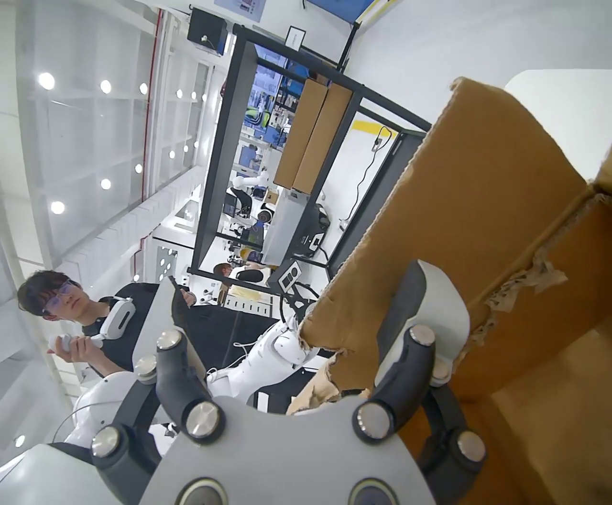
[request] Estimate how far from the lens the spot at pixel x=352, y=140 is. No need to be exact.
[reply] ~237 centimetres
[request] 600 centimetres — is the spot at pixel x=50, y=172 closer than that to the camera?
[reply] yes
[request] Can you tell me which is farther away, the spot at pixel x=94, y=21 or the spot at pixel x=388, y=391?
[reply] the spot at pixel x=94, y=21
[request] What is the depth value of the spot at pixel x=326, y=208? No need to be exact.
[reply] ~243 centimetres
[request] Please tell me the depth of the spot at pixel x=460, y=40 as seen from the camera. No need to be exact.
[reply] ~133 centimetres
[request] How far is the spot at pixel x=363, y=285 from where the picture was taken? No need to be exact.
[reply] ~13 centimetres
